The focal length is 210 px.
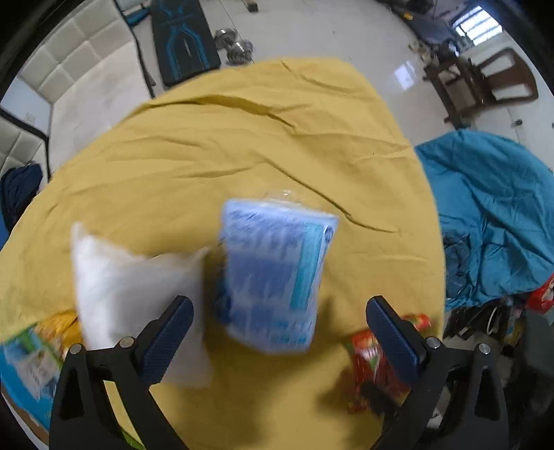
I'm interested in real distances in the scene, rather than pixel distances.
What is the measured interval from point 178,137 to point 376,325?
0.17 m

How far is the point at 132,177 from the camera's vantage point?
0.12 meters

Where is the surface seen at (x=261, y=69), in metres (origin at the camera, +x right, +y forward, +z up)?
(-0.015, 0.128, 0.129)

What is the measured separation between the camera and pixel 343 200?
13.6cm

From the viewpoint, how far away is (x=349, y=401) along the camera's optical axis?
159 millimetres

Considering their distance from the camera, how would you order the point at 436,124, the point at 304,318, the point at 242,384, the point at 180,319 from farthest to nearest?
the point at 436,124
the point at 242,384
the point at 304,318
the point at 180,319

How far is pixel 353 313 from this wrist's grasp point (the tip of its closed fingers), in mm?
63

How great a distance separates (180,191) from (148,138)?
0.171ft

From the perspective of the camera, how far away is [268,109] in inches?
5.06

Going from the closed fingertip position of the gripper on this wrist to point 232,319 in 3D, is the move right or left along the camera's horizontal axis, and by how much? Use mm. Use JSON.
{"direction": "left", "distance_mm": 30}

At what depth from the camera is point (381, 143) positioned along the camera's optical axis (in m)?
0.14

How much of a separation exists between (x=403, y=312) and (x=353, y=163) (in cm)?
13.2

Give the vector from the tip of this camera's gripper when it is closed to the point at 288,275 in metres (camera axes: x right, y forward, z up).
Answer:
(0.004, -0.024, 0.013)

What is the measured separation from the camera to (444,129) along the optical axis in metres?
1.00

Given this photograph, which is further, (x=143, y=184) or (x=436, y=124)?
(x=436, y=124)

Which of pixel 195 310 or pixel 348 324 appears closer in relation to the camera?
pixel 195 310

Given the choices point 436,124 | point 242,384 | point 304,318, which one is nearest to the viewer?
point 304,318

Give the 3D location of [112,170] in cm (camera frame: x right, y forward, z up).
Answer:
(-12.7, 11.4, 4.6)

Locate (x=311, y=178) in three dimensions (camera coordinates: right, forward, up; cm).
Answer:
(2.0, 13.3, 3.5)

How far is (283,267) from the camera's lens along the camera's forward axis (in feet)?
0.35

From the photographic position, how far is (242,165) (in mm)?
128

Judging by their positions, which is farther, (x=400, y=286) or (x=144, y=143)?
(x=400, y=286)

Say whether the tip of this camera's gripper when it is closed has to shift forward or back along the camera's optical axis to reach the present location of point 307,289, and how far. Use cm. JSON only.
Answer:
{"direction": "back", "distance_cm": 2.2}

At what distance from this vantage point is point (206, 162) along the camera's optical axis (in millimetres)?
125

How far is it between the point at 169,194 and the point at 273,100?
3.81 inches

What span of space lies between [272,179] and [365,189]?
0.216 feet

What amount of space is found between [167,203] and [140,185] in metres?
0.03
